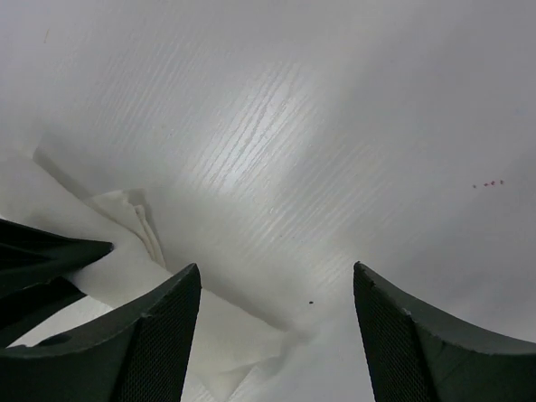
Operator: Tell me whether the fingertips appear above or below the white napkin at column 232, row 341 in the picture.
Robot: above
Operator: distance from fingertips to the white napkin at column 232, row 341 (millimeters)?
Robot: 116
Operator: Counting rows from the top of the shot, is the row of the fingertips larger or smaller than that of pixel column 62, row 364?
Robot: smaller
